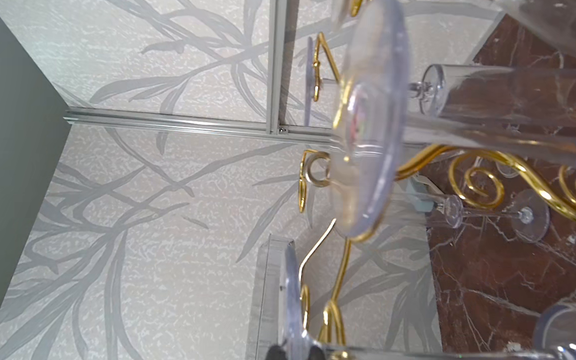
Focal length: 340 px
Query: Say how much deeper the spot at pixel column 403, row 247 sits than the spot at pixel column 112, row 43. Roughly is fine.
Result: Around 13 centimetres.
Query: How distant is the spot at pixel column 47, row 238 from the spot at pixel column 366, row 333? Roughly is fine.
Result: Around 77 centimetres.
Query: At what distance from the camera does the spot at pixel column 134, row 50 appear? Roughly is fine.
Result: Around 73 centimetres.
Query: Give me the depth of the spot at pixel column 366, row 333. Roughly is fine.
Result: Around 77 centimetres.
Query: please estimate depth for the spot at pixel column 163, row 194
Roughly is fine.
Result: Around 86 centimetres.
